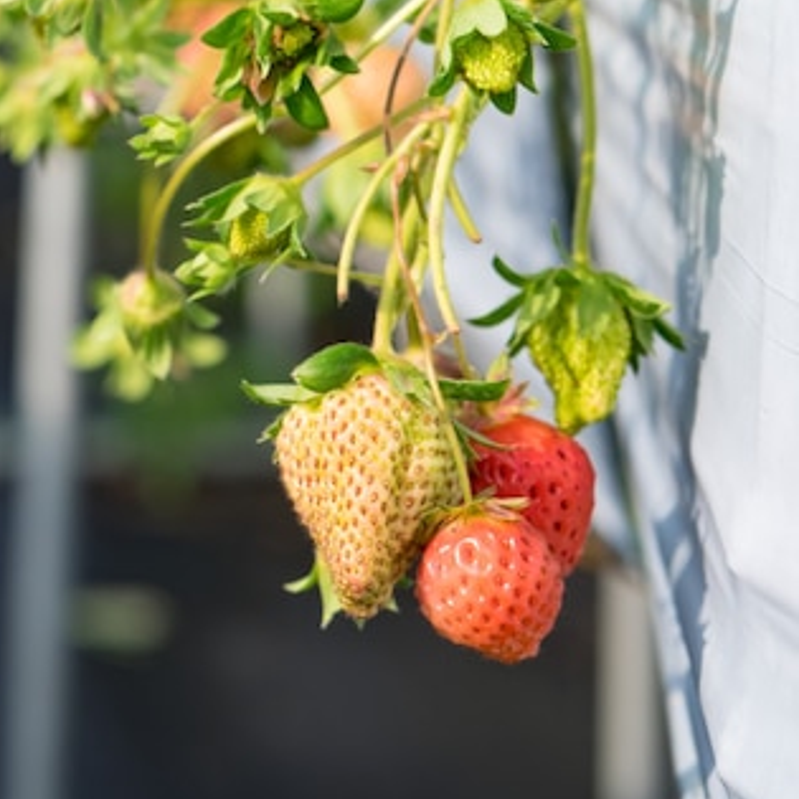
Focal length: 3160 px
Estimate the camera's range to the green unripe strawberry at pixel (369, 483). (in cm) Answer: 48.3 centimetres or so.
As seen in the photo, which lies farther from the camera: the spot at pixel (407, 566) or the spot at pixel (95, 69)? Answer: The spot at pixel (95, 69), I'd say.
How much distance lies between the spot at pixel (346, 582) and the green unripe strawberry at pixel (369, 483), point to point in cm? Answer: My estimate is 2.2 centimetres.
How far back from the lens is the spot at pixel (84, 11) in cm? Answer: I'd estimate 56.1 centimetres.
Estimate, in the real 3D scene, the distance from the spot at pixel (407, 566) to the spot at pixel (84, 11). (in cm) Answer: About 11.8 centimetres.
Is the spot at pixel (346, 582) at less than 60 centimetres from the camera? Answer: Yes.
